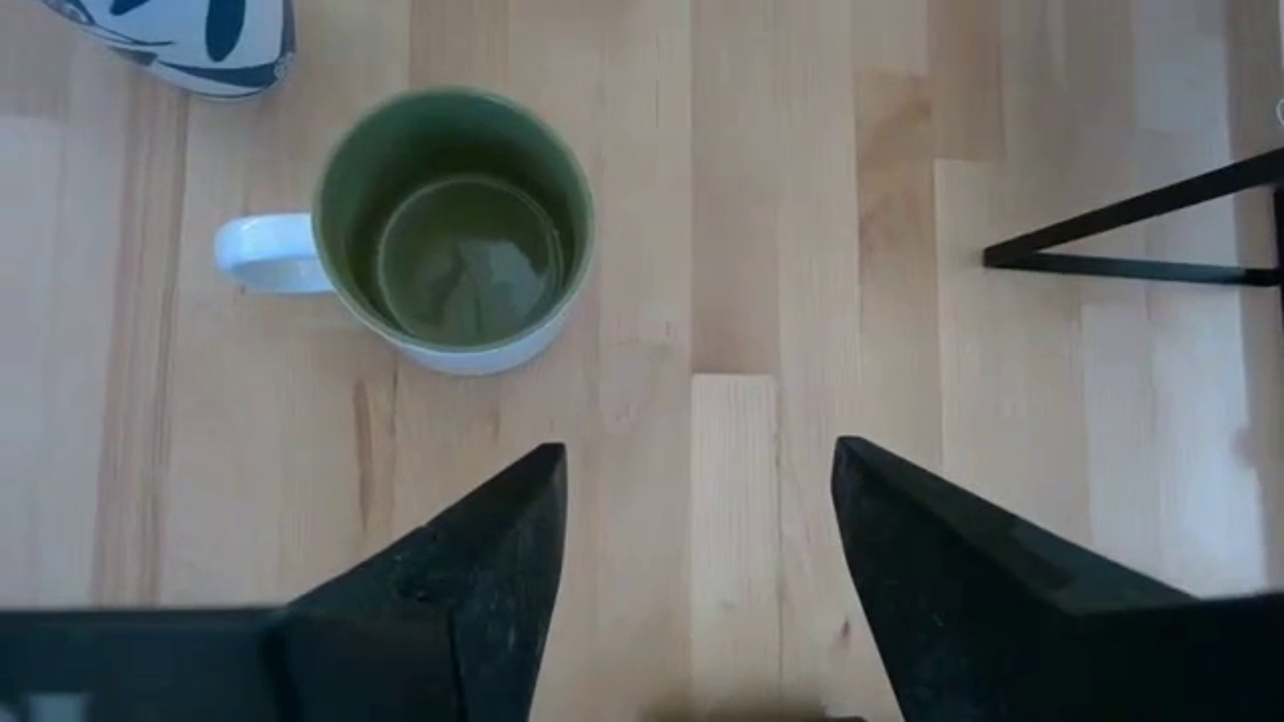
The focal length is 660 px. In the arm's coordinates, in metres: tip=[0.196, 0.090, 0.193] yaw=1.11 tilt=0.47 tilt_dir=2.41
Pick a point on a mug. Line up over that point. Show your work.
Mug: at (444, 237)
Spot straight below the gripper: (601, 438)
Offset right in the image ≈ -0.075 m
Offset up in the image ≈ 0.093 m
Image right, in the arm's axes = (cos(yaw), sin(yaw)) = (cos(1.11), sin(1.11)) = (0.445, 0.896)
Image up, in the arm's axes = (-sin(yaw), cos(yaw)) = (-0.896, 0.445)
Move = offset right · image right + offset up · image up = -0.075 · (0.445, 0.896) + 0.093 · (-0.896, 0.445) = (-0.117, -0.026) m
New position = tip + move = (0.196, 0.090) + (-0.117, -0.026) = (0.079, 0.064) m
Distance to move = √((-0.117)² + (-0.026)²) = 0.120 m
Lined up before the move (within 0.02 m)? 0.120 ≥ 0.02, so no
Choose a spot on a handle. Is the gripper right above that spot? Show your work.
Handle: at (265, 247)
Spot straight below the gripper: (601, 438)
Offset right in the image ≈ -0.122 m
Offset up in the image ≈ 0.066 m
Image right, in the arm's axes = (cos(yaw), sin(yaw)) = (cos(1.11), sin(1.11)) = (0.445, 0.896)
Image up, in the arm's axes = (-sin(yaw), cos(yaw)) = (-0.896, 0.445)
Move = offset right · image right + offset up · image up = -0.122 · (0.445, 0.896) + 0.066 · (-0.896, 0.445) = (-0.113, -0.080) m
New position = tip + move = (0.196, 0.090) + (-0.113, -0.080) = (0.083, 0.010) m
Distance to move = √((-0.113)² + (-0.080)²) = 0.138 m
Lined up (within 0.02 m)? 0.138 ≥ 0.02, so no
